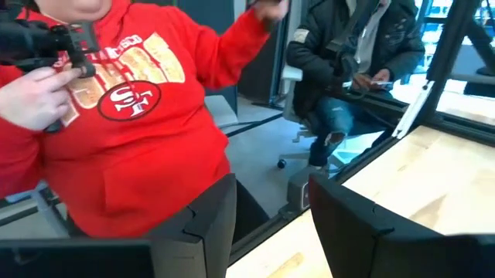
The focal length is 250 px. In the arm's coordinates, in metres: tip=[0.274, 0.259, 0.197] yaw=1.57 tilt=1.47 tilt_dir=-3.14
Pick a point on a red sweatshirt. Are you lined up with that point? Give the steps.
Red sweatshirt: pixel (132, 116)
Going straight down, the gripper lands: below the image
Gap right in the image ≈ -0.208 m
Gap up in the image ≈ 0.291 m
Image right, in the arm's axes = (cos(yaw), sin(yaw)) = (cos(1.57), sin(1.57)) = (0.001, 1.000)
Image up, in the arm's axes = (-sin(yaw), cos(yaw)) = (-1.000, 0.001)
Move = gap right × image right + gap up × image up = -0.208 × (0.001, 1.000) + 0.291 × (-1.000, 0.001) = (-0.291, -0.208) m
Target = tip + move = (0.274, 0.259) + (-0.291, -0.208) = (-0.017, 0.051) m
Distance to move = √((-0.291)² + (-0.208)²) = 0.358 m
Lined up (within 0.02 m)? 0.358 ≥ 0.02, so no
